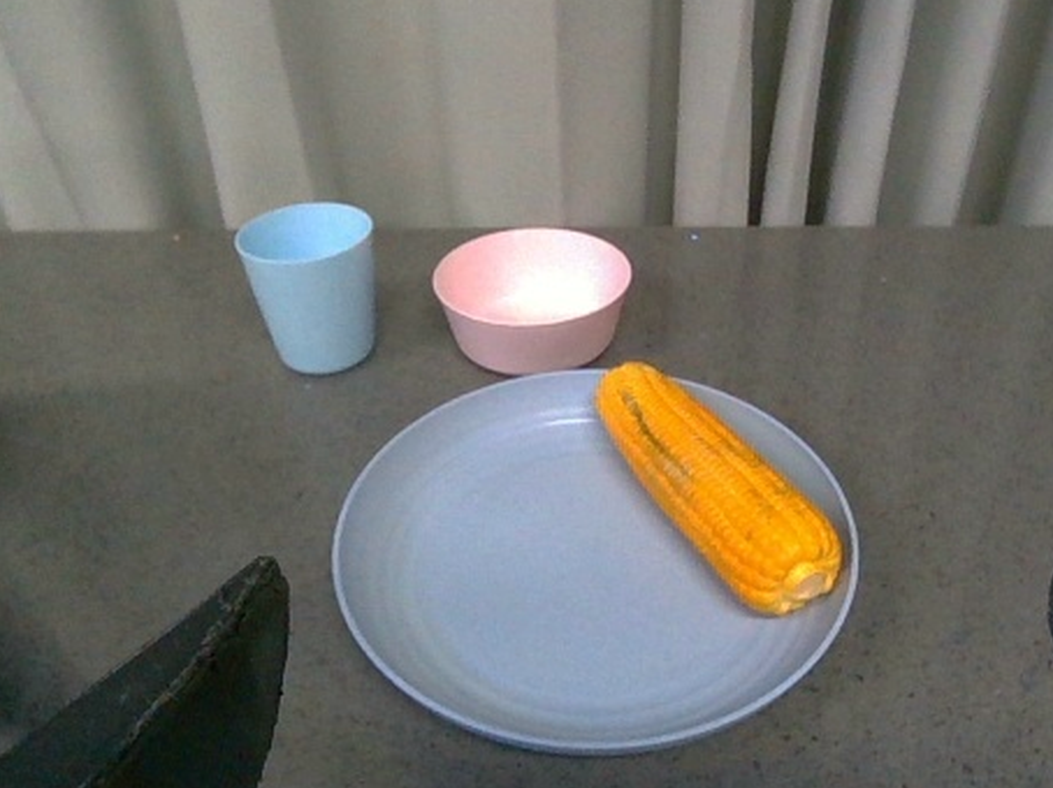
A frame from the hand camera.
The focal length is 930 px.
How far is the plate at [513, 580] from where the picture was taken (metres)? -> The camera is 0.408 m from the plate at [513, 580].
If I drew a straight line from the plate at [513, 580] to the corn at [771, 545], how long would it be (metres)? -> Approximately 0.115 m.
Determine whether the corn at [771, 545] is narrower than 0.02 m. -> Nope.
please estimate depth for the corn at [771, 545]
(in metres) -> It's about 0.371 m away.
